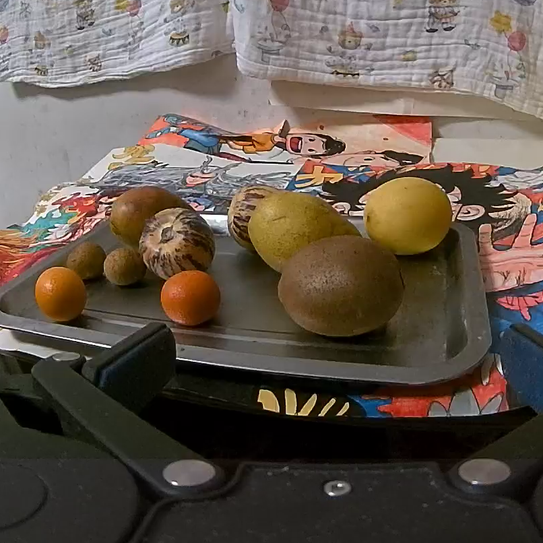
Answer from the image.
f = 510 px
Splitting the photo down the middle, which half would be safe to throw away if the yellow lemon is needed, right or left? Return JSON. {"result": "left"}
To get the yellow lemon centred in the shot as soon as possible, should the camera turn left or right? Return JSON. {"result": "right"}
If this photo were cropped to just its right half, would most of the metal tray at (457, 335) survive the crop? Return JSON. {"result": "yes"}
